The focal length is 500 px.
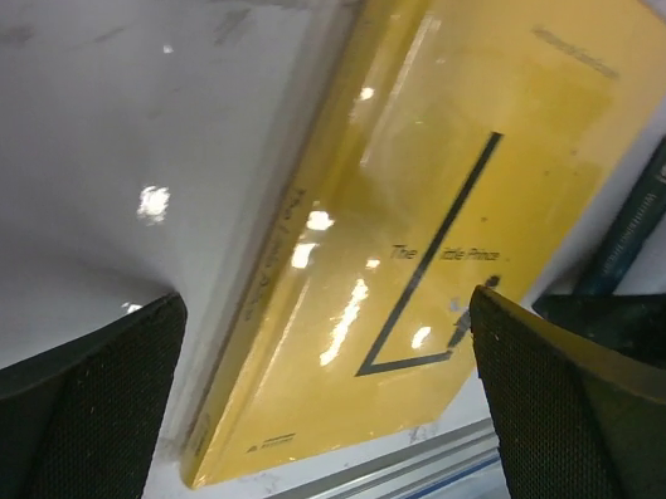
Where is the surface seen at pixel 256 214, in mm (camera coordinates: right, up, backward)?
(-23, 10, -144)

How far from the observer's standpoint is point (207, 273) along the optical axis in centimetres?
14.8

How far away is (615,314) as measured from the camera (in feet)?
0.906

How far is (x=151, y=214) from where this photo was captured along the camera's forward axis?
5.02 inches

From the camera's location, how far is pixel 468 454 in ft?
1.270

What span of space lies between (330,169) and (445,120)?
3.6 cm

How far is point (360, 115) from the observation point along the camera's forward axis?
12.7 cm

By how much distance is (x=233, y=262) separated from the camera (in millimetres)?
151

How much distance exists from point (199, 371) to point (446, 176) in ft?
0.351

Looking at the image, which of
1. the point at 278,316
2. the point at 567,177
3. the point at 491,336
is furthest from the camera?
the point at 567,177

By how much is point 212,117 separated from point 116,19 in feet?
0.099

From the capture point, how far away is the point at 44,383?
8.2cm

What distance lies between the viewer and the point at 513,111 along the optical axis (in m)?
0.150

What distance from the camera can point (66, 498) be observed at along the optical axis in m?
0.085

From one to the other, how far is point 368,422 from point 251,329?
10.1cm

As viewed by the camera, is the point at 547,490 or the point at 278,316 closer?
the point at 547,490

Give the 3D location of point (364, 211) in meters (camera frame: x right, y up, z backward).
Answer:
(0.009, 0.011, -0.145)

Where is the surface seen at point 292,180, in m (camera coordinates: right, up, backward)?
(-0.012, 0.020, -0.141)

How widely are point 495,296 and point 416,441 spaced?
0.213 metres

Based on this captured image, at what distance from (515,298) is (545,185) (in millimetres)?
67

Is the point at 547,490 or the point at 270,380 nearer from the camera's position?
the point at 547,490

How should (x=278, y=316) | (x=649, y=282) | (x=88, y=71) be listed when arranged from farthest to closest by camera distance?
(x=649, y=282), (x=278, y=316), (x=88, y=71)

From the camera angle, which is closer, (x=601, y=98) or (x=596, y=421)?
(x=596, y=421)
